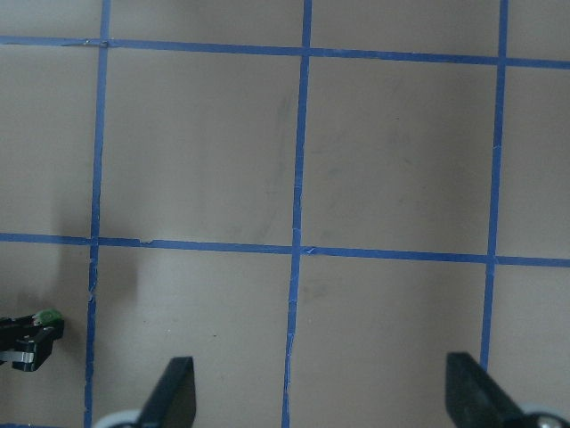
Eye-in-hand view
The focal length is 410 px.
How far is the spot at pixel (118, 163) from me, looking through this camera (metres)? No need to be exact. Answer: 0.50 metres.
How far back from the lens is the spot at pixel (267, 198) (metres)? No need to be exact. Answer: 0.50 metres.
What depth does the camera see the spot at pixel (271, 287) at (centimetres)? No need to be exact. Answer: 50 centimetres.
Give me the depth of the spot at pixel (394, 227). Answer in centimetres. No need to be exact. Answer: 50 centimetres.
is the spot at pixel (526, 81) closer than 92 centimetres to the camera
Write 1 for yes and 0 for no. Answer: 1
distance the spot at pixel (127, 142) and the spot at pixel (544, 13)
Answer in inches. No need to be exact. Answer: 21 inches.
